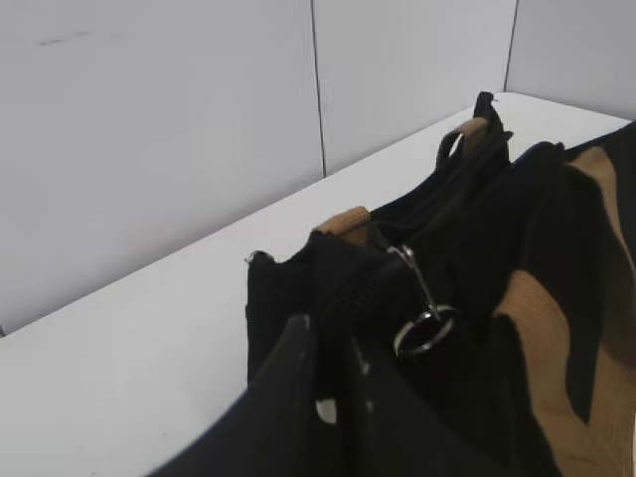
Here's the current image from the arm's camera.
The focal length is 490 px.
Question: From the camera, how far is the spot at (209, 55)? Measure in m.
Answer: Around 0.467m.

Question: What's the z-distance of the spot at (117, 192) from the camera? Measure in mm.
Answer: Around 467mm.

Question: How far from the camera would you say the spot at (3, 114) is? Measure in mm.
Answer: Around 384mm.

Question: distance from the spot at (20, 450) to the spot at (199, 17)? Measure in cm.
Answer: Around 37.4cm.

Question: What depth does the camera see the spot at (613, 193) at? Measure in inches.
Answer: Around 10.0in.

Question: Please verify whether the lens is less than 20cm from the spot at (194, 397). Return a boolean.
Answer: False

